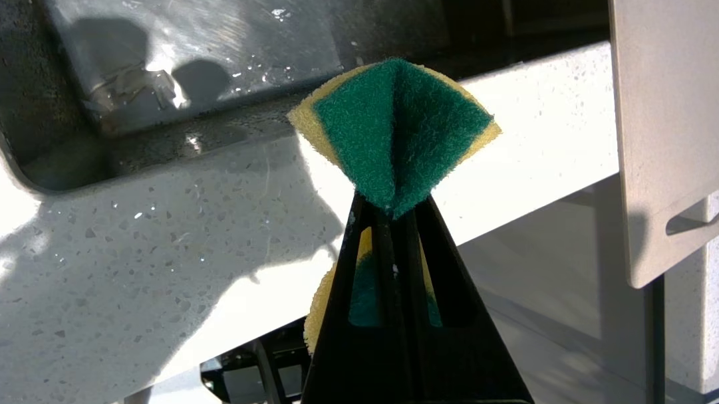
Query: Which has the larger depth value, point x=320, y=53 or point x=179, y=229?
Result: Point x=320, y=53.
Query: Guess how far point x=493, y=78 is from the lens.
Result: 10.4 in.
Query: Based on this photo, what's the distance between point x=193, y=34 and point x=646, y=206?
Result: 16.4 in.
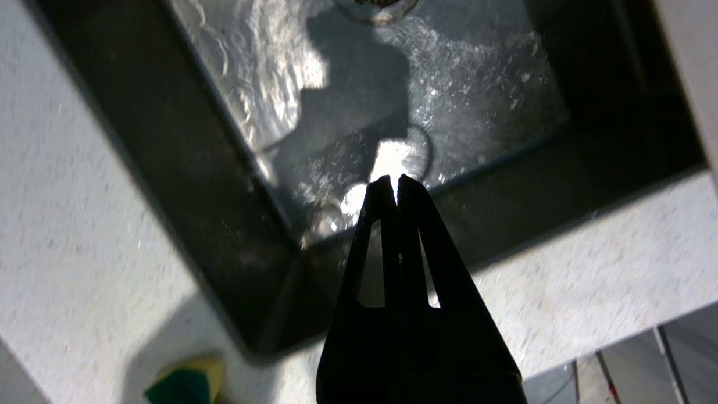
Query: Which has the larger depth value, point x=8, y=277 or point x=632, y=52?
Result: Point x=632, y=52.
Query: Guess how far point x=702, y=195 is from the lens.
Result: 10.1 in.
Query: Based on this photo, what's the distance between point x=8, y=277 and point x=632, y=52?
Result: 25.9 in.
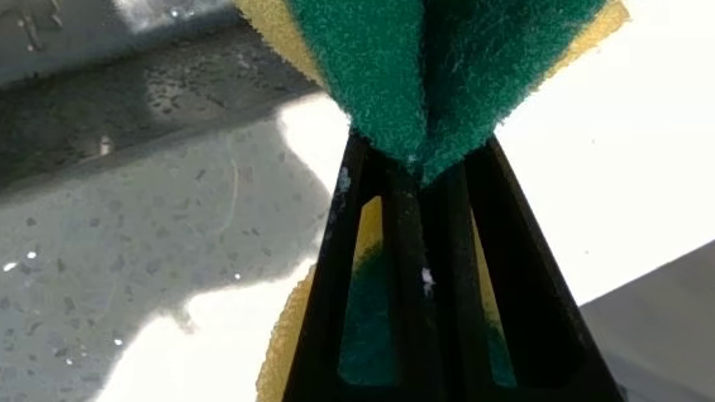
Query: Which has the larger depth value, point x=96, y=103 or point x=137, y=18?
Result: Point x=137, y=18.
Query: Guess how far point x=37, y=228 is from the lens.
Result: 8.1 in.
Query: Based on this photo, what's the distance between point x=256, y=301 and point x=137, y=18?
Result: 9.2 in.
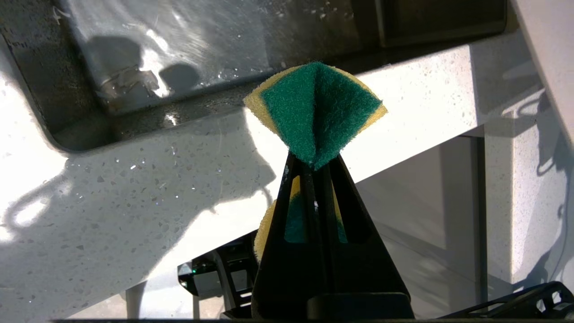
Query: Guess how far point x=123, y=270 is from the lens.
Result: 7.9 in.
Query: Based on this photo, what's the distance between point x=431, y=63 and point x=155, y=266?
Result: 12.4 in.
